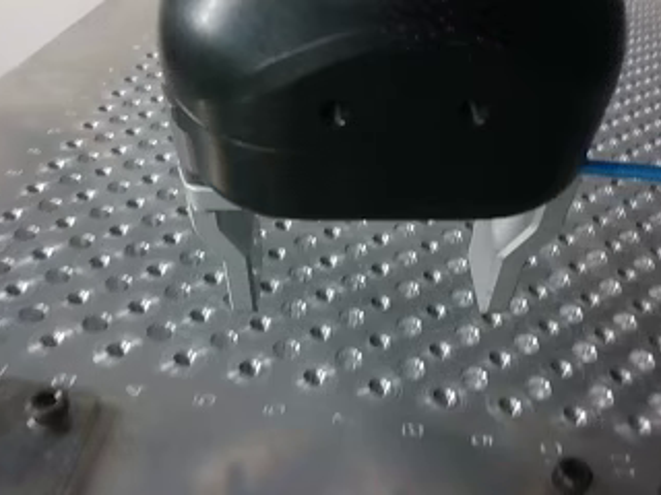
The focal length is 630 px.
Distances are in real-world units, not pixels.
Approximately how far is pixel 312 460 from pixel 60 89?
25.4cm

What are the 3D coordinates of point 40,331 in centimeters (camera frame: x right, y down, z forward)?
(-8.9, 2.6, 19.1)

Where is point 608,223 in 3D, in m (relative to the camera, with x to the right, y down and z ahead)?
(0.127, -0.011, 0.289)

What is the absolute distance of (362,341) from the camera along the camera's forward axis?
8.08 inches

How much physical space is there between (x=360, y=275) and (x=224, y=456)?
9.2 centimetres

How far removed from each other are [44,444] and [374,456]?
8.5 centimetres

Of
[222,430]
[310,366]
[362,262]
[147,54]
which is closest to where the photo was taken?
[222,430]

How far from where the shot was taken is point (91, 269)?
21.7 cm

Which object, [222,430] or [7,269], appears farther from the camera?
[7,269]

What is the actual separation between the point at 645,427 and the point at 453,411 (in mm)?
60

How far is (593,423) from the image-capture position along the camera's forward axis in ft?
0.623

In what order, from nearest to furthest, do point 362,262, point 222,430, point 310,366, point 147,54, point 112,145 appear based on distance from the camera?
point 222,430, point 310,366, point 362,262, point 112,145, point 147,54

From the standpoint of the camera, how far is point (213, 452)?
0.539 feet

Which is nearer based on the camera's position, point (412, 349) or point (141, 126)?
point (412, 349)

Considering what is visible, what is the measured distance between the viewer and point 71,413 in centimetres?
16.4

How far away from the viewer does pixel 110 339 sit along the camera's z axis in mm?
192

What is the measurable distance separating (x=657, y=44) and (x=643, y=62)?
0.228 feet

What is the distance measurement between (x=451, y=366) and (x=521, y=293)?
0.175ft

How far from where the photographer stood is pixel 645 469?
0.584 ft

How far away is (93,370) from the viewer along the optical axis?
181 mm

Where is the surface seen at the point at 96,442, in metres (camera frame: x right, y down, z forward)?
(-0.061, 0.051, 0.162)

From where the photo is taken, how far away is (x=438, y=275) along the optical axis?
0.240m

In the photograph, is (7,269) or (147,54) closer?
(7,269)
